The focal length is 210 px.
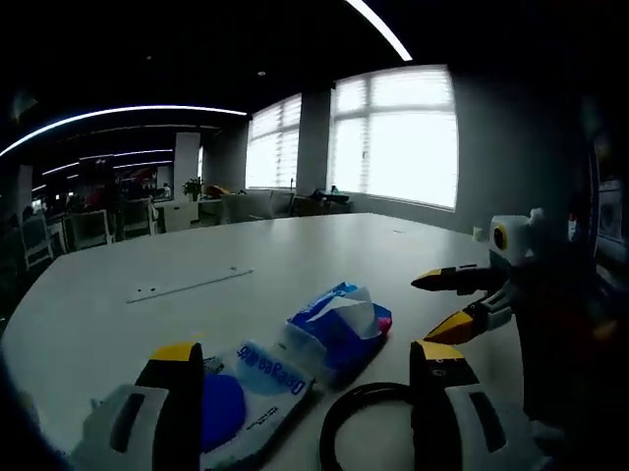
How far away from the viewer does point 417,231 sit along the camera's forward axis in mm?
1228

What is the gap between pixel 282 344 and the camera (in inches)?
9.10

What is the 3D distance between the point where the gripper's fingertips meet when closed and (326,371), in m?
0.098

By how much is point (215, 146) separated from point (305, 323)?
601.0 cm

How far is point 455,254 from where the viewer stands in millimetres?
731

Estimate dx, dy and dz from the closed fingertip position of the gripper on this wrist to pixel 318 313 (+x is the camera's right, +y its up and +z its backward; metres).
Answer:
(0.009, -0.020, -0.092)

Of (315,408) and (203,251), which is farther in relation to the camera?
(203,251)

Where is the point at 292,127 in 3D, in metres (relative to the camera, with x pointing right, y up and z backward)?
(-0.353, 2.068, -3.101)

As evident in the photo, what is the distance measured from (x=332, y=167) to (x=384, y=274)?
8.247 feet

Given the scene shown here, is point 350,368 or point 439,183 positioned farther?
point 439,183

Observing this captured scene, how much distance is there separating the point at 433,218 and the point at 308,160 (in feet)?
6.489

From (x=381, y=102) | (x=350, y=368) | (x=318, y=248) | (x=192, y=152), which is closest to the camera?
(x=350, y=368)

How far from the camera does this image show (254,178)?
13.319ft

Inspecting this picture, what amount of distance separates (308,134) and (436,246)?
8.961ft

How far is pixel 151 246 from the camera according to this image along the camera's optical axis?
0.590 meters

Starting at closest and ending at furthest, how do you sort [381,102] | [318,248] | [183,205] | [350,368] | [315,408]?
1. [315,408]
2. [350,368]
3. [318,248]
4. [381,102]
5. [183,205]

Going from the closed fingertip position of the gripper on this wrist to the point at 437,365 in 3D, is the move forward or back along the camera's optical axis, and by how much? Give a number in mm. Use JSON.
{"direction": "back", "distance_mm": 55}

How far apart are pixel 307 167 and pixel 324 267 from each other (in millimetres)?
2743

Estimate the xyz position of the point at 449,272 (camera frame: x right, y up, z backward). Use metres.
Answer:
(0.192, -0.034, -0.245)

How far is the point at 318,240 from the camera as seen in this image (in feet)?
2.625

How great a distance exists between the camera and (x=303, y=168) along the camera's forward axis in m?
3.013

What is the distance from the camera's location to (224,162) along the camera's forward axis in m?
4.719

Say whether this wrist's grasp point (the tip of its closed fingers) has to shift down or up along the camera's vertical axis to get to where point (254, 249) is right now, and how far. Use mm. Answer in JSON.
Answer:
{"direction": "up", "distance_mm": 46}

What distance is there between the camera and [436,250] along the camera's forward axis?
767 millimetres

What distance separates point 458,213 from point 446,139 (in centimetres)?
76.9

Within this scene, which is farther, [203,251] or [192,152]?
[192,152]

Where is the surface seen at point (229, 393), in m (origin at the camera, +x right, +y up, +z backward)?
(-0.078, -0.136, -0.147)
